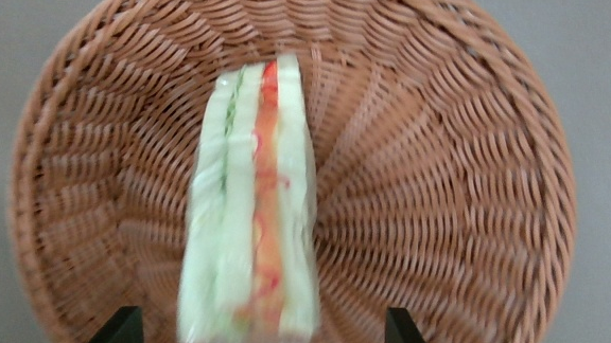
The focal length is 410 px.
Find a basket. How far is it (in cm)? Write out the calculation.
Position in the image: (464, 114)
Opposite edges: (12, 184), (574, 184)
Span in pixels = 574 − 12 = 562 px
Physical span ≈ 28.0 cm
Depth = focal length × physical span / span in pixels = 410 × 28.0 / 562 = 20.4 cm
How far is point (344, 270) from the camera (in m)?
0.26
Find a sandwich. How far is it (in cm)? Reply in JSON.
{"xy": [252, 230], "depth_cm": 15.4}
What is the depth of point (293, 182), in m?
0.17
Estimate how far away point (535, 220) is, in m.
0.21
